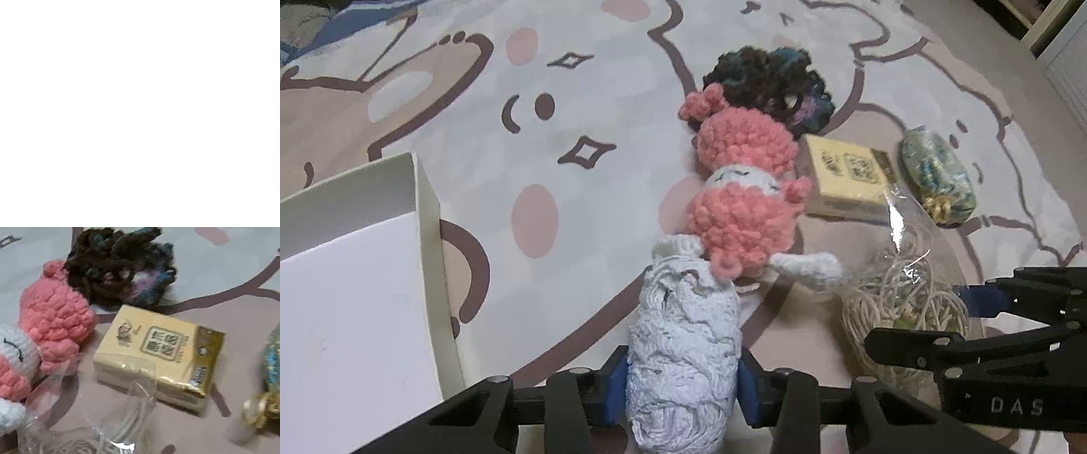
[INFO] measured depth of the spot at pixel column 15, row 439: 18.5 centimetres.
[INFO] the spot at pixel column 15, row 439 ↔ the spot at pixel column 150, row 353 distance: 10.0 centimetres.
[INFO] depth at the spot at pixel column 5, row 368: 17.2 centimetres.
